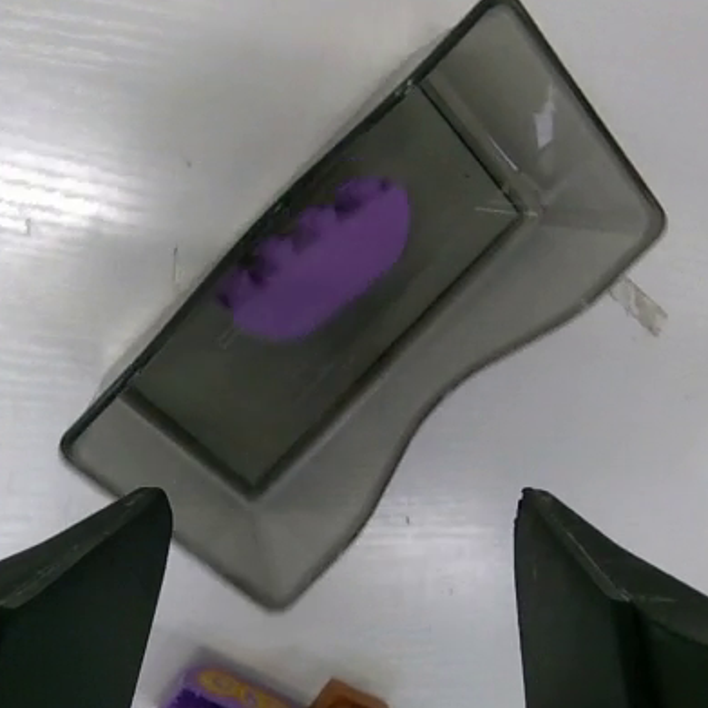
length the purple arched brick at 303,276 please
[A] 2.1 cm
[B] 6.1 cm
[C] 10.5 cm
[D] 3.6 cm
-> B
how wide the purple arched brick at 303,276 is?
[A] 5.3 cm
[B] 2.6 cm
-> B
